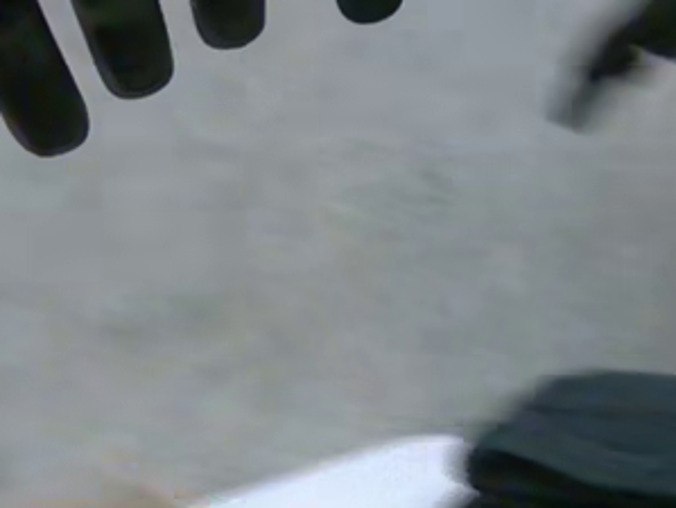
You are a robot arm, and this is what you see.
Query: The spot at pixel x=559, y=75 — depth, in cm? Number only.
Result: 113
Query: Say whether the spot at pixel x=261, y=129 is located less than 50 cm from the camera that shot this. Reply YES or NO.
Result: NO.
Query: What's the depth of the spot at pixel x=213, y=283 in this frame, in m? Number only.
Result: 0.78
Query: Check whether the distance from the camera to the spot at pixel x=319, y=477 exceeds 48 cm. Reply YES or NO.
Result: YES.
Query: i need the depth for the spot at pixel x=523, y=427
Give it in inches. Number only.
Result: 22
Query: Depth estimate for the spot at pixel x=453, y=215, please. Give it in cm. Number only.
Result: 98
